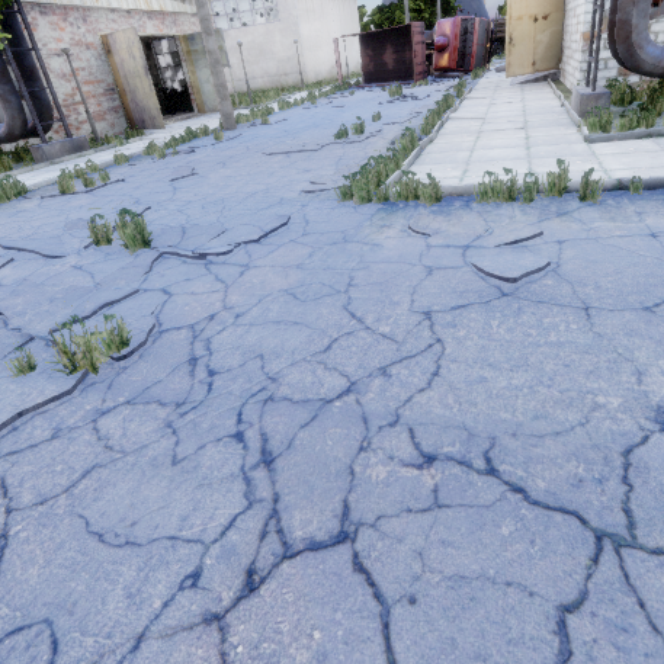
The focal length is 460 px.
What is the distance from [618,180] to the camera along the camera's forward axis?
5.41 m

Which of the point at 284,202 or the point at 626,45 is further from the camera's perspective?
the point at 626,45

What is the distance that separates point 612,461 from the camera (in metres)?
2.23

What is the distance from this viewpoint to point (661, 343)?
2901mm

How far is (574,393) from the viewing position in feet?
8.71

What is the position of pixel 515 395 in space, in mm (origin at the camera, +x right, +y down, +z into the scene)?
(1080, 366, 2715)

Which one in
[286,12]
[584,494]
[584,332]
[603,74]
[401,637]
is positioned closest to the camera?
[401,637]

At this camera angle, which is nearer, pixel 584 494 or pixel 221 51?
pixel 584 494

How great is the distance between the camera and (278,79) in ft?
117

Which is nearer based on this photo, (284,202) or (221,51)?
(284,202)

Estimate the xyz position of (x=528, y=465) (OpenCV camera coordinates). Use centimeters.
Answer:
(97, 65, 229)

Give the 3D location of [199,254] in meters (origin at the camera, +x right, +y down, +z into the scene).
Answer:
(-1.57, -0.94, 5.60)

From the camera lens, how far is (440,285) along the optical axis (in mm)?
4028

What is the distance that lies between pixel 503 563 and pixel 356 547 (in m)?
0.61

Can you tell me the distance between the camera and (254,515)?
232 cm

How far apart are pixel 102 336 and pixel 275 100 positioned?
90.3ft

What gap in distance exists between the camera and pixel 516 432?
8.15ft

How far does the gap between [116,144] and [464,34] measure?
22270mm

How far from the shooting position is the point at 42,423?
3.21m

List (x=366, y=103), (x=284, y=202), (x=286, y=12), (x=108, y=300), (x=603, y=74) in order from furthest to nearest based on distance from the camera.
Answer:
(x=286, y=12)
(x=366, y=103)
(x=603, y=74)
(x=284, y=202)
(x=108, y=300)

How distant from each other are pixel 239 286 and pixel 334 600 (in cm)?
324

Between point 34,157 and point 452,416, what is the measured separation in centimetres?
1711

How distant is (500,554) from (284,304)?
2.73 m
